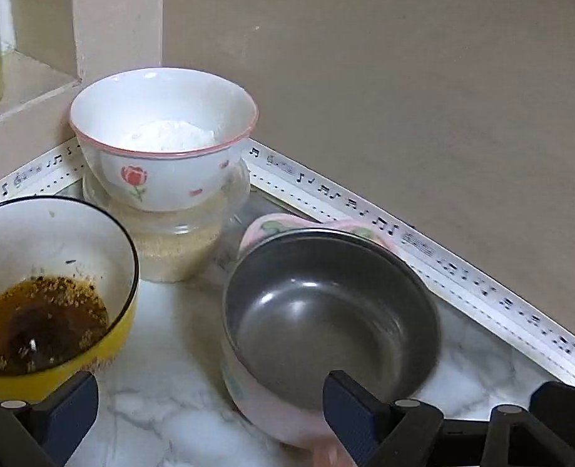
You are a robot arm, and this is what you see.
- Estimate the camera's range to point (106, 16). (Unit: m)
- Its depth is about 0.282 metres.
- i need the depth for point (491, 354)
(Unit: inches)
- Maybe 11.7 inches.
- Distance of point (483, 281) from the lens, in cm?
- I'd estimate 29.5 centimetres.
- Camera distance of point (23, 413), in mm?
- It's 88 millimetres away.
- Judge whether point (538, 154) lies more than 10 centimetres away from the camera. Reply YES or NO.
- YES
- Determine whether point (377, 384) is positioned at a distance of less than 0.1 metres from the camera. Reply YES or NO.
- NO
